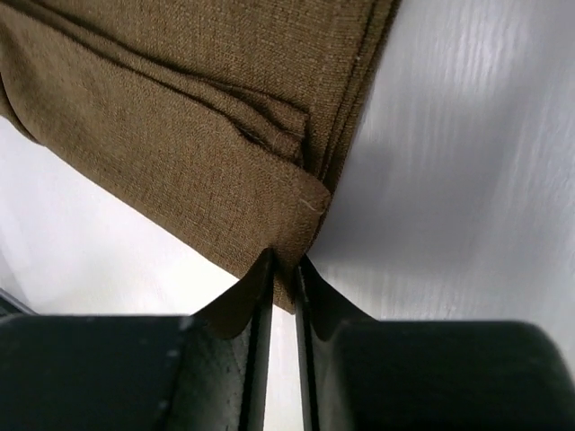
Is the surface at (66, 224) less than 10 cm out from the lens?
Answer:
No.
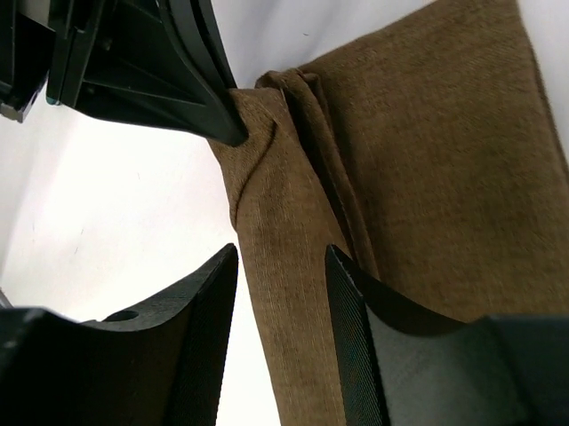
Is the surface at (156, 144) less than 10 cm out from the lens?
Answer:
No.
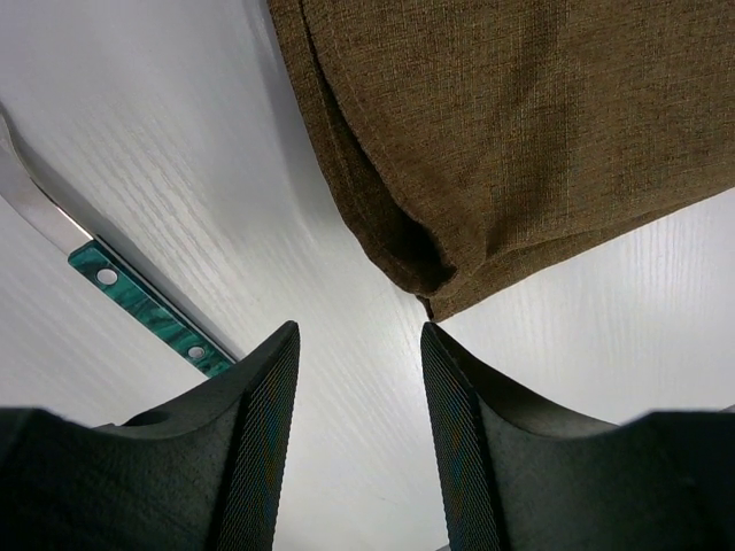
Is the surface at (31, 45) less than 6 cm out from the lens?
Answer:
No.
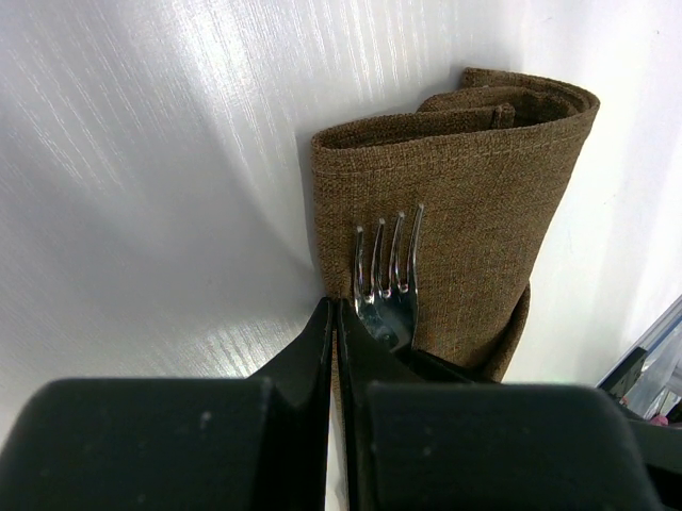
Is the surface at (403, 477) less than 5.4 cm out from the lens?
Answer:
Yes.
